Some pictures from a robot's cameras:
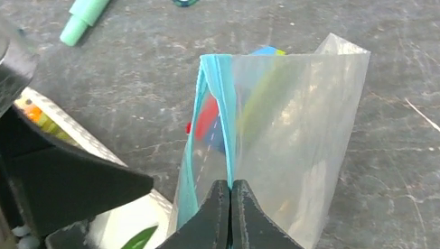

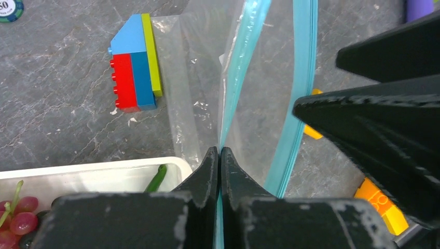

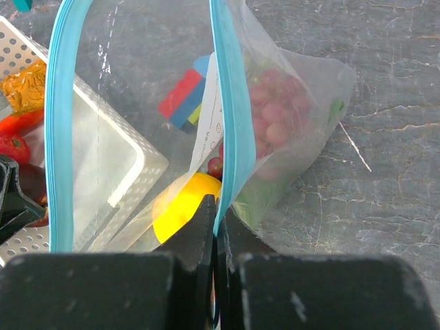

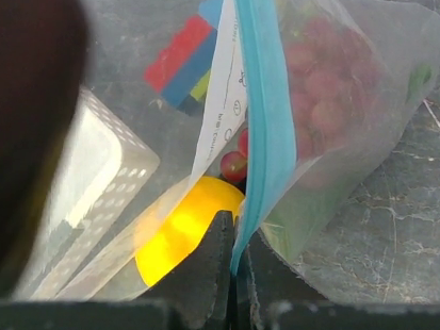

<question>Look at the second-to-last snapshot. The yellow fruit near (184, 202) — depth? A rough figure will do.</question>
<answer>~25 cm</answer>
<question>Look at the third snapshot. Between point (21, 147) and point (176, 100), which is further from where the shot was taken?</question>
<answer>point (21, 147)</answer>
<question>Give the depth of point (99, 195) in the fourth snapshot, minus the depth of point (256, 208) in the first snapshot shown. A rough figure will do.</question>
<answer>18 cm</answer>
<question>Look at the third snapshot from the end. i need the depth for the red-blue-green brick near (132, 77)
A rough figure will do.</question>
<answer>~26 cm</answer>
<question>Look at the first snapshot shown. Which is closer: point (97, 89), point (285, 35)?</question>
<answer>point (285, 35)</answer>
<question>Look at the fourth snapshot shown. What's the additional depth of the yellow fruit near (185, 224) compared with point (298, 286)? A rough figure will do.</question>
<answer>~16 cm</answer>
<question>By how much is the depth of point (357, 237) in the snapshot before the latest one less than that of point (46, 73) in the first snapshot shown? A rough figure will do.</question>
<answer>21 cm</answer>
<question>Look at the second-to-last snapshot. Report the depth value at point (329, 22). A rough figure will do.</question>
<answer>~34 cm</answer>
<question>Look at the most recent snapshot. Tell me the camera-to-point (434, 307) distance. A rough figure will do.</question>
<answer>~3 cm</answer>
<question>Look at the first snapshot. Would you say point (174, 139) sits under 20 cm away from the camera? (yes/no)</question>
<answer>no</answer>
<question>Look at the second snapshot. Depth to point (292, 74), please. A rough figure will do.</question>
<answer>~33 cm</answer>
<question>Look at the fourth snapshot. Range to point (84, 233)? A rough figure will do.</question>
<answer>~32 cm</answer>
